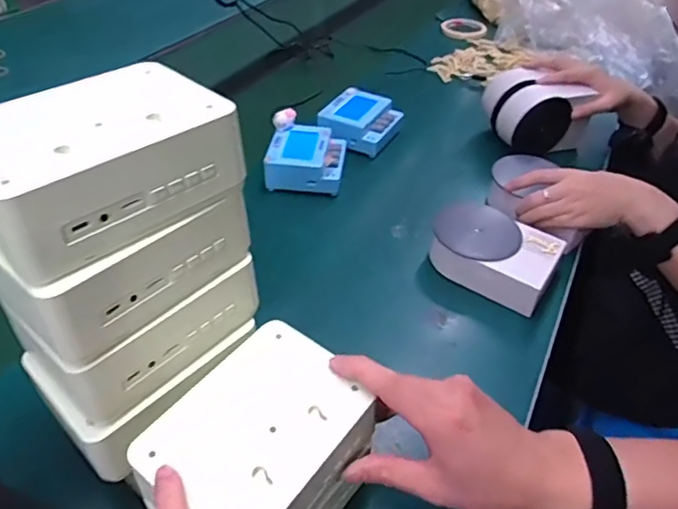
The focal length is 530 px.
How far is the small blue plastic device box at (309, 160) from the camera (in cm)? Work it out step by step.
Edges: (263, 160), (344, 160)
Actual size ≈ 11.3 cm
Size in the image = 344 - 263 = 81 px
Distance = focal length * actual size / size in the image = 530 * 11.3 / 81 = 73.9 cm
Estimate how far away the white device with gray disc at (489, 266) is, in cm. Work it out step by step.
Edges: (434, 221), (552, 277)
Actual size ≈ 15.0 cm
Size in the image = sqrt((552 - 434)^2 + (277 - 221)^2) = 131 px
Distance = focal length * actual size / size in the image = 530 * 15.0 / 131 = 60.7 cm
